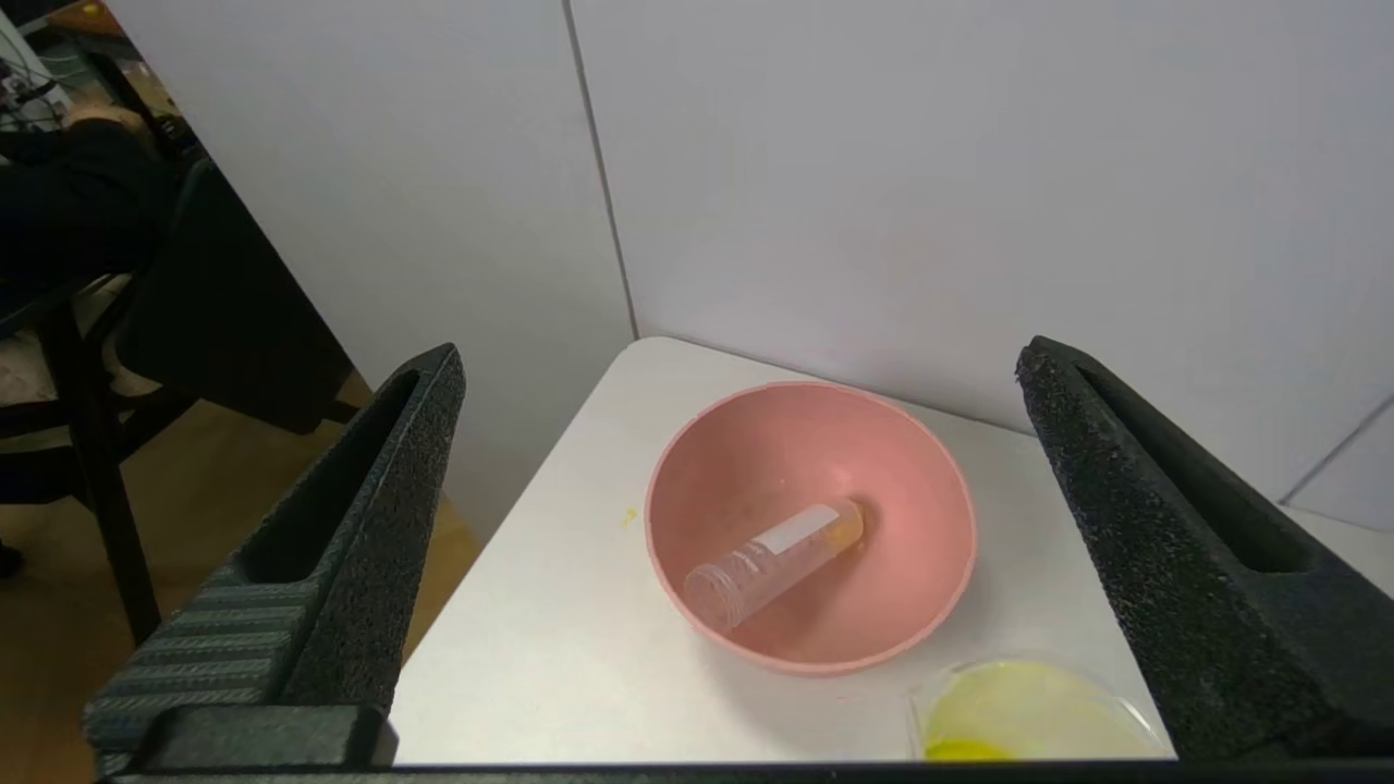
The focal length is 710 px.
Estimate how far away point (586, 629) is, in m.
0.38
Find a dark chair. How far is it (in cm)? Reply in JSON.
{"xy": [163, 328], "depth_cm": 80.1}
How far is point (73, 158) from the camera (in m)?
0.78
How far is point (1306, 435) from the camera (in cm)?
34.4
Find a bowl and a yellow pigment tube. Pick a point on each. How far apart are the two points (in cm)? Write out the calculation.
Bowl: pixel (925, 609), depth ≈ 29.9 cm
Yellow pigment tube: pixel (774, 561), depth ≈ 33.2 cm
Gap across the image ≈ 6.2 cm
Depth gap = 33.2 − 29.9 = 3.3 cm
Straight-line distance = √(gap across the image² + depth gap²) = √(6.2² + 3.3²) = 7.0 cm
